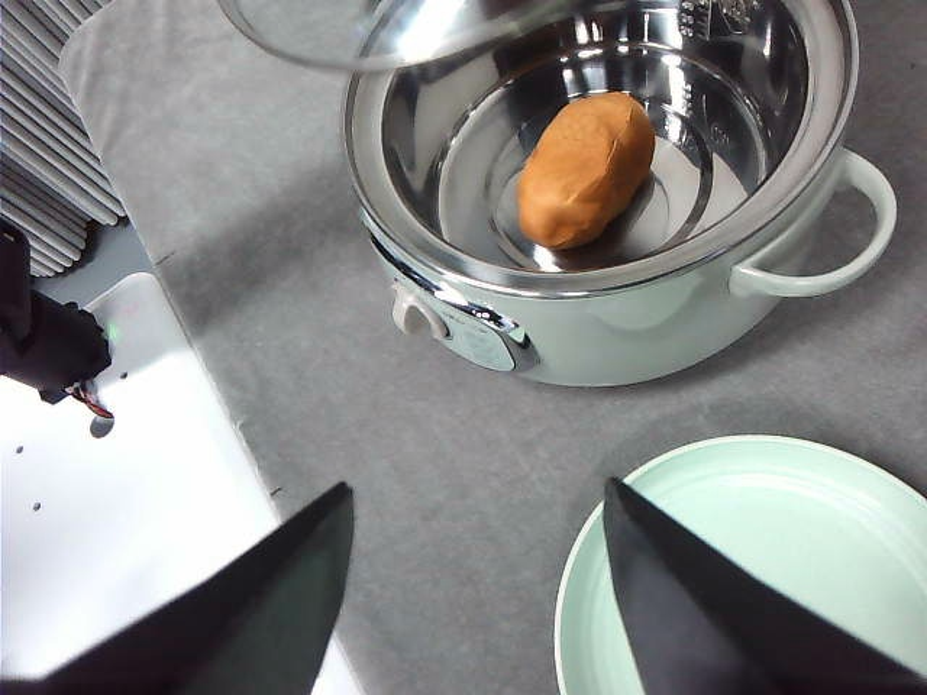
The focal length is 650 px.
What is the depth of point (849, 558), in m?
0.324
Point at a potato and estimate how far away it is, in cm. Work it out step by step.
Location: (587, 167)
Edge pixels: (538, 242), (632, 97)
Apparent span = √((632 - 538)² + (242 - 97)²) = 173 px
Actual span ≈ 8.9 cm
Depth = focal length × actual span / apparent span = 650 × 8.9 / 173 = 33.4 cm
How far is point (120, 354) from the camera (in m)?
0.487
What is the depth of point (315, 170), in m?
0.510
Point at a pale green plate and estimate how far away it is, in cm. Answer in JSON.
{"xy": [806, 514], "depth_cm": 33.4}
